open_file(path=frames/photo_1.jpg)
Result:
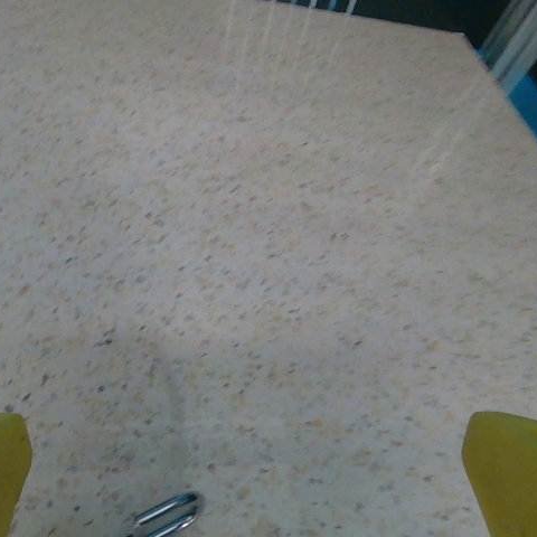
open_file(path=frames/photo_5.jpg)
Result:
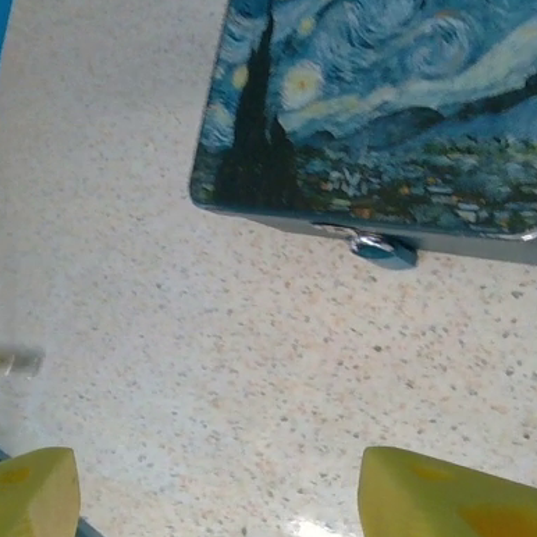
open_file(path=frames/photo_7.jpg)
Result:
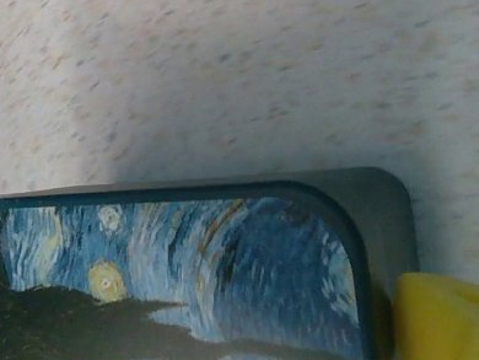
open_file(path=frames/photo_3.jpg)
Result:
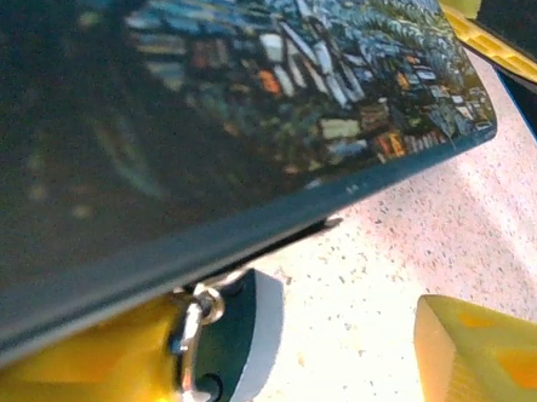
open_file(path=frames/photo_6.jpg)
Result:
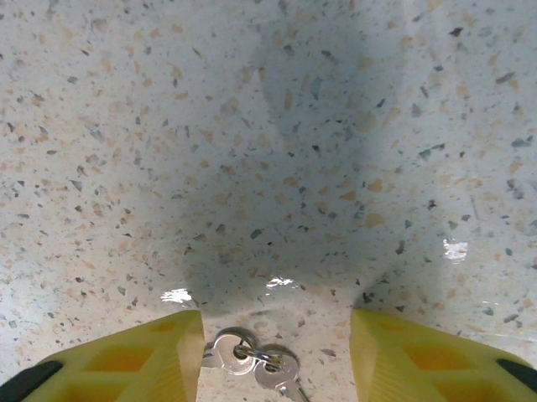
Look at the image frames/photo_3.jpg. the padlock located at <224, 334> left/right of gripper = Left.
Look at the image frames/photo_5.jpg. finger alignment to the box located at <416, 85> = Right 7.8 cm, up 4.4 cm.
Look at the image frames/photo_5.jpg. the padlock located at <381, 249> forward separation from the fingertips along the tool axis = 16.8 cm.
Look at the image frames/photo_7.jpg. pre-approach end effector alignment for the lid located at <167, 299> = Left 0.2 cm, down 1.1 cm.
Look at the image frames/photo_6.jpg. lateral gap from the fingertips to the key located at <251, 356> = Left 0.7 cm.
